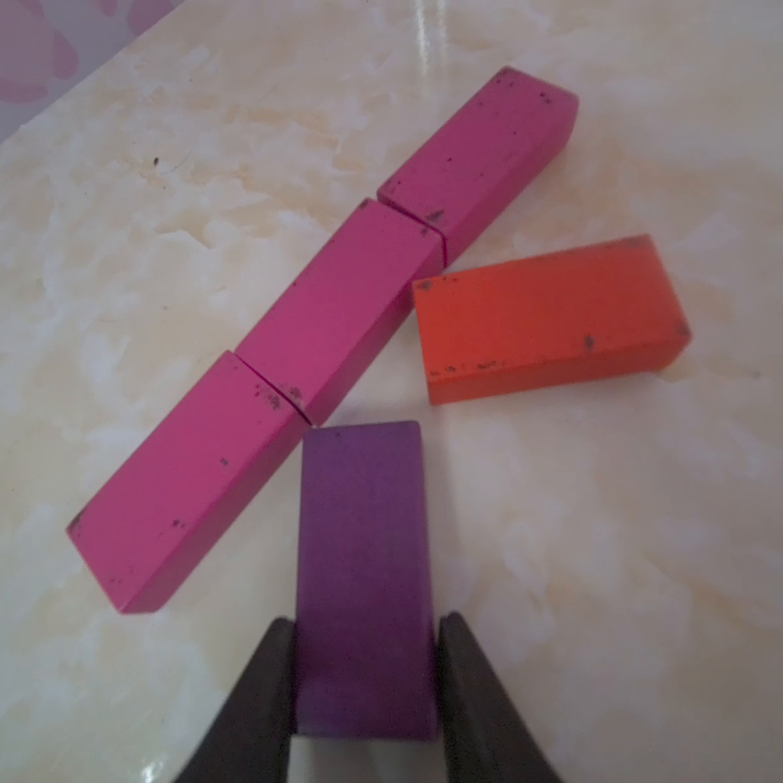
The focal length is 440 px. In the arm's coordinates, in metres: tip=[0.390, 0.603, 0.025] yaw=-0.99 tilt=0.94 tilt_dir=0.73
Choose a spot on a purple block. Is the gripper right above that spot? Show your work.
Purple block: pixel (361, 543)
Spot straight below the gripper: (363, 642)
Error right in the image ≈ 0.002 m
Error up in the image ≈ 0.018 m
Image right, in the arm's axes = (cos(yaw), sin(yaw)) = (cos(-0.99), sin(-0.99)) = (0.549, -0.836)
Image up, in the arm's axes = (-sin(yaw), cos(yaw)) = (0.836, 0.549)
Move = error right × image right + error up × image up = 0.002 × (0.549, -0.836) + 0.018 × (0.836, 0.549) = (0.016, 0.008) m
Goal = tip + move = (0.390, 0.603) + (0.016, 0.008) = (0.406, 0.611) m
Distance to move = √(0.016² + 0.008²) = 0.018 m
Lined up (within 0.02 m)? 0.018 < 0.02, so yes
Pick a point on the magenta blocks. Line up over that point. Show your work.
Magenta blocks: pixel (322, 324)
Spot straight below the gripper: (363, 642)
Error right in the image ≈ -0.010 m
Error up in the image ≈ 0.072 m
Image right, in the arm's axes = (cos(yaw), sin(yaw)) = (cos(-0.99), sin(-0.99)) = (0.549, -0.836)
Image up, in the arm's axes = (-sin(yaw), cos(yaw)) = (0.836, 0.549)
Move = error right × image right + error up × image up = -0.010 × (0.549, -0.836) + 0.072 × (0.836, 0.549) = (0.055, 0.048) m
Goal = tip + move = (0.390, 0.603) + (0.055, 0.048) = (0.445, 0.651) m
Distance to move = √(0.055² + 0.048²) = 0.073 m
Already lined up (within 0.02 m)? 0.073 ≥ 0.02, so no
